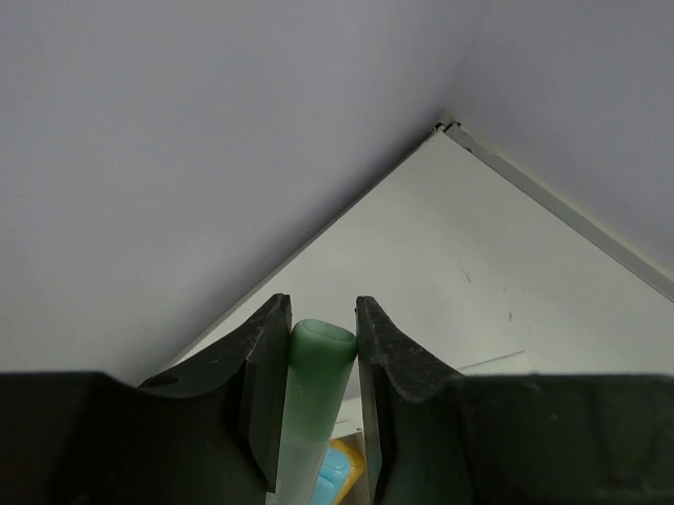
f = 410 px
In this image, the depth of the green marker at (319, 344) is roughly 13.3 centimetres.
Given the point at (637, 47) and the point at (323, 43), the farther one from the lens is the point at (637, 47).
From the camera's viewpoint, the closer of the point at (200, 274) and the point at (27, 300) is the point at (27, 300).
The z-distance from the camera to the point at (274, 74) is 21.9 centimetres.
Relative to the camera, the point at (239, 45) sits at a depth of 18.8 centimetres.
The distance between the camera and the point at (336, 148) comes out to 34.1 centimetres.
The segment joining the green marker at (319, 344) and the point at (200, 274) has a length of 19.6 centimetres.
